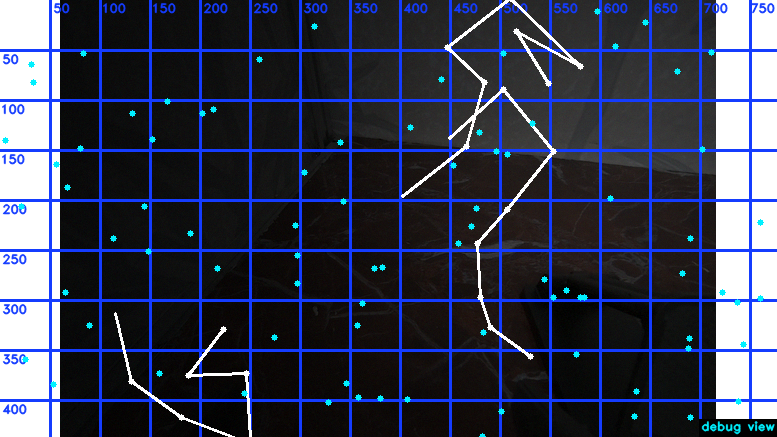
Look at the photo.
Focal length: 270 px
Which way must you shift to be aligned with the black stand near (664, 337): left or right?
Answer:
right
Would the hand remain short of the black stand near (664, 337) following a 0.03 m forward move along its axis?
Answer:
no
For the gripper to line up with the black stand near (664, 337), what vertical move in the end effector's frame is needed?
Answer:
0.009 m up
